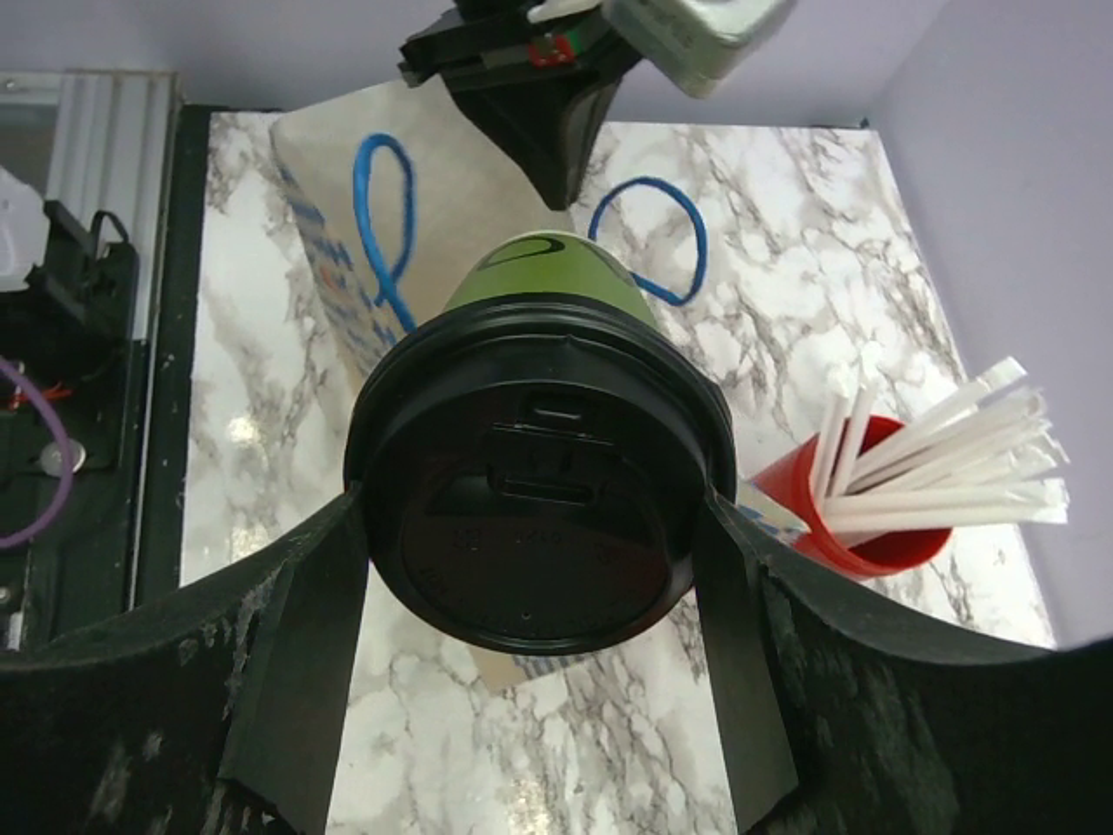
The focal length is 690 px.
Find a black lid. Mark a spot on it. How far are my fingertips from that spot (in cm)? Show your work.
Where the fingertips would meet: at (533, 511), depth ≈ 14.9 cm
Black lid: at (539, 444), depth ≈ 13.0 cm
Ahead = object depth - fingertip depth = 13.0 - 14.9 = -1.9 cm
Right of the fingertips ≈ 0.2 cm
Down from the fingertips ≈ -1.5 cm
Straight-line distance = sqrt(ahead^2 + right^2 + down^2) = sqrt((-1.9)^2 + 0.2^2 + (-1.5)^2) = 2.4 cm
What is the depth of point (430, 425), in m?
0.128
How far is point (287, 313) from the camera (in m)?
0.580
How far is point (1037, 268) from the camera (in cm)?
59.5
